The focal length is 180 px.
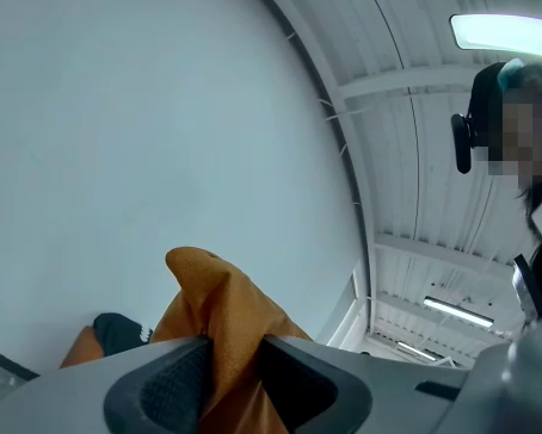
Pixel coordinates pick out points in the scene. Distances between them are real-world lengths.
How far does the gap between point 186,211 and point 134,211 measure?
9.40 inches

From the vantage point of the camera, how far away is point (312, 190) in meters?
1.510

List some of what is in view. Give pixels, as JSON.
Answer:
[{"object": "orange fabric", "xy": [232, 346]}]

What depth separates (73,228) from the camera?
43.4 centimetres

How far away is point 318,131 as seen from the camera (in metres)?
1.532

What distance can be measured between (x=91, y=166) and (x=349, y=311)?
14.114 ft

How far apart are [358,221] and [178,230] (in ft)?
7.464

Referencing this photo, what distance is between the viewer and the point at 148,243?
662 millimetres

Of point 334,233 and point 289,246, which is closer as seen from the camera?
point 289,246

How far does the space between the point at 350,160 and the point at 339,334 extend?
327.4 cm

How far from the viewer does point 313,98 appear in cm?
147.2

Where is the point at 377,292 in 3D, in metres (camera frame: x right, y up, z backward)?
(2.332, -1.512, -3.480)

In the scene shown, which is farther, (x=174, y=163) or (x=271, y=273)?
(x=271, y=273)

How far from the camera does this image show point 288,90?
1247 millimetres

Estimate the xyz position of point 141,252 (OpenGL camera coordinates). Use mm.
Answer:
(-553, -139, -639)

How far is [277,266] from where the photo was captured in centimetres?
128.5

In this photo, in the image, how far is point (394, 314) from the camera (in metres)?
3.651

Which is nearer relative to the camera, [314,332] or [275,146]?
[275,146]
